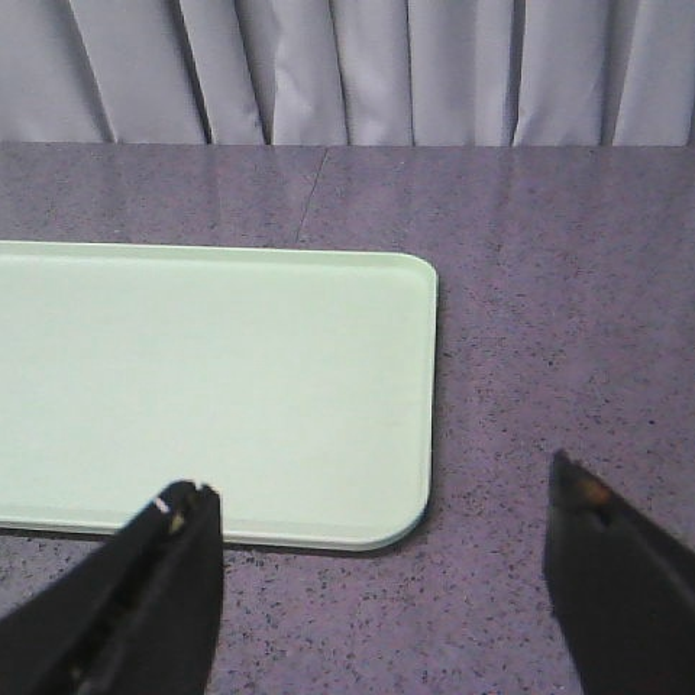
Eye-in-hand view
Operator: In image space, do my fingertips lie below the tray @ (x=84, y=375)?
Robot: Yes.
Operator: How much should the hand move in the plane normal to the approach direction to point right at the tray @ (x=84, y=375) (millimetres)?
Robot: It's 177 millimetres left and 109 millimetres down.
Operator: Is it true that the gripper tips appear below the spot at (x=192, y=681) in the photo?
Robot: No.
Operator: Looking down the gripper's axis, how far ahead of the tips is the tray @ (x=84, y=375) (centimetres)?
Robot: 30.3 centimetres ahead.
